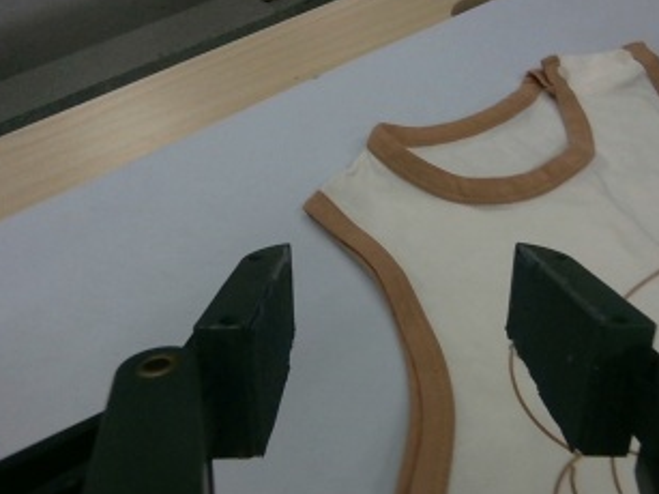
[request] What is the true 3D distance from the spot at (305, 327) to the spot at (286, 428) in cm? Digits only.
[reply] 4.1
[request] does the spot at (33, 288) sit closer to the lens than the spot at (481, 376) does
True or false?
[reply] False
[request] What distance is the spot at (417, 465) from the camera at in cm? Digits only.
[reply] 16.2
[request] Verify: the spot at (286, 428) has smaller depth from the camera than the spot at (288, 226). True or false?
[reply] True
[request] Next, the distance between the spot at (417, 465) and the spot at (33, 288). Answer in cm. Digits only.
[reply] 18.7
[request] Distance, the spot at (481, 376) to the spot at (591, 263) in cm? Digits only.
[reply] 7.4
